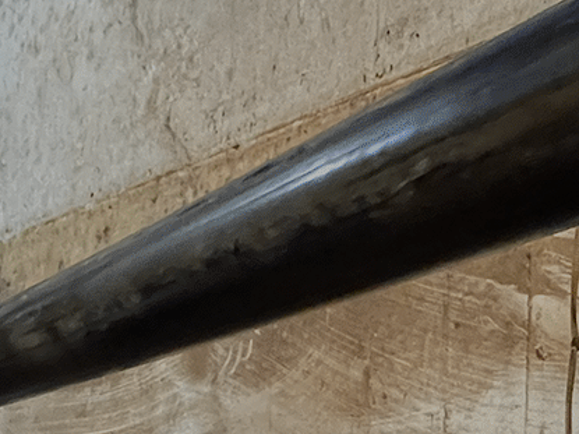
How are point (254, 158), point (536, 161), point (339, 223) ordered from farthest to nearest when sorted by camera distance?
point (254, 158) → point (339, 223) → point (536, 161)

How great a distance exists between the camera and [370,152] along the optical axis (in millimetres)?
600

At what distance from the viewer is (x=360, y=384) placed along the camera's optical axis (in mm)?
1581

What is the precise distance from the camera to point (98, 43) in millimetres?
2314

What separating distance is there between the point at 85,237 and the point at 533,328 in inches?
45.9

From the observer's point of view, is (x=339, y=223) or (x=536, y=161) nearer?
(x=536, y=161)

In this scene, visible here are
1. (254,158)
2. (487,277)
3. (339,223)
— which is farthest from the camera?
(254,158)

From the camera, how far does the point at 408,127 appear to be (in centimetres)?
58

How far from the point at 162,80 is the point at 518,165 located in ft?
5.28

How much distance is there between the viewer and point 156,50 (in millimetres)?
2111

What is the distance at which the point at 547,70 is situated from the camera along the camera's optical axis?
0.51 m

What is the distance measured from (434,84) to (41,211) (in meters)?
1.98

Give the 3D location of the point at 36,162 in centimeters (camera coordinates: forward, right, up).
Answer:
(251, -57, 12)

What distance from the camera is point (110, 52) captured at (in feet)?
7.42

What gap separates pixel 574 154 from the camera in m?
0.51

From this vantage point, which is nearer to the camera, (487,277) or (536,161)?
(536,161)

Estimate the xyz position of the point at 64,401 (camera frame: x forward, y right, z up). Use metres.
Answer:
(2.27, -0.46, -0.38)

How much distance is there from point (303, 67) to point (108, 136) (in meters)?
0.63

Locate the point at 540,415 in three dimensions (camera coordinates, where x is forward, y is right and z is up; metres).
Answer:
(1.29, 0.29, -0.23)

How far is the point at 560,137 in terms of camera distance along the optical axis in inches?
20.0

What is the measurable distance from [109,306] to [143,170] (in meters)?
1.26

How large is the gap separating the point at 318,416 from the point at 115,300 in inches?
33.3
